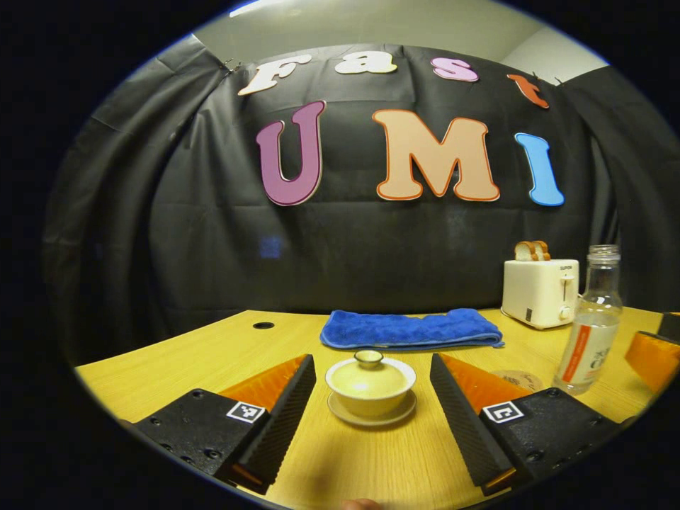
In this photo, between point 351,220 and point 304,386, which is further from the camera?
point 351,220

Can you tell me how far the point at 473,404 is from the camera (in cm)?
6.7

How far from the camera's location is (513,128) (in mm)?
459

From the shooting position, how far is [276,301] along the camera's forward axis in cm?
64.2

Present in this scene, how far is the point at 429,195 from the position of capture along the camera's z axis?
1.692 ft

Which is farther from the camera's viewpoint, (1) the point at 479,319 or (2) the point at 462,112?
(2) the point at 462,112

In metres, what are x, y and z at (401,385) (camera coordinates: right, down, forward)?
(0.049, 0.127, 0.159)

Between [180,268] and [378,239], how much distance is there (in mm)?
623

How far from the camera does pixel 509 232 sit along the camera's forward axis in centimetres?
48.5

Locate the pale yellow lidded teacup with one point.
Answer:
(370, 379)

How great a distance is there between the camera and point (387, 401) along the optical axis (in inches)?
5.91

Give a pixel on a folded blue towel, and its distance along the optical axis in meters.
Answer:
(410, 330), 0.354 meters

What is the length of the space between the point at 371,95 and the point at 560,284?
75.1cm

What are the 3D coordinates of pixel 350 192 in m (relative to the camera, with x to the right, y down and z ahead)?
(0.023, -0.181, 0.558)

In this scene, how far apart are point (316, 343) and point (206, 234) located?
1.727 ft

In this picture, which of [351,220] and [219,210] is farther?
[219,210]

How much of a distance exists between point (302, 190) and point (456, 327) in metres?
0.497

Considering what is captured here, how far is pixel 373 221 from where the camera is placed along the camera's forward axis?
0.554m

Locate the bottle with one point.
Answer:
(591, 325)

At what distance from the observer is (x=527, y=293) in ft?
1.154
